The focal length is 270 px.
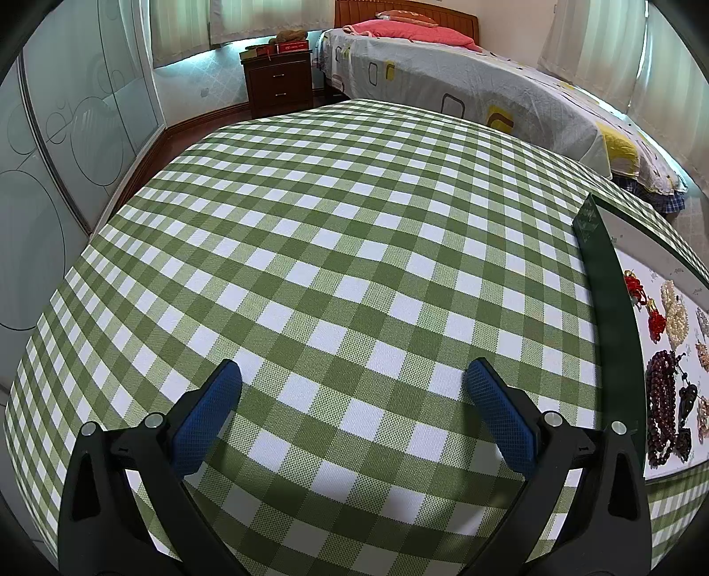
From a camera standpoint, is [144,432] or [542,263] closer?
[144,432]

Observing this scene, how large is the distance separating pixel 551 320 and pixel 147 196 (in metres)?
0.35

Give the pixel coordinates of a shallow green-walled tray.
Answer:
(607, 310)

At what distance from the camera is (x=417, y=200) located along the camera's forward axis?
185 mm

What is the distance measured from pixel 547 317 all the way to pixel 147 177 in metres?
1.93

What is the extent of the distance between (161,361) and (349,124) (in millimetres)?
292

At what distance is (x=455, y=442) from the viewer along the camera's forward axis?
95 millimetres

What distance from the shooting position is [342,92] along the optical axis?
4.252ft

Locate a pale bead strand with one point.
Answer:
(674, 315)

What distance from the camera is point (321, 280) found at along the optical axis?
0.471ft

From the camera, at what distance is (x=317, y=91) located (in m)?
1.73

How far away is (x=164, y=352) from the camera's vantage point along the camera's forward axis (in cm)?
11.6

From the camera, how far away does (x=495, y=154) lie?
0.24 meters

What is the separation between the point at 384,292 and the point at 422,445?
0.252 ft

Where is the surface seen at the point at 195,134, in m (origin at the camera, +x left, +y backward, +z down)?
(1.196, -1.558, -1.130)

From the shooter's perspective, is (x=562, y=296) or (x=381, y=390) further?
(x=562, y=296)

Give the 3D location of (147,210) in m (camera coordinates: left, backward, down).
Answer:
(0.188, -0.188, -0.068)

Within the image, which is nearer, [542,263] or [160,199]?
[542,263]

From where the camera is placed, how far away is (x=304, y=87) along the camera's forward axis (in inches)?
58.80
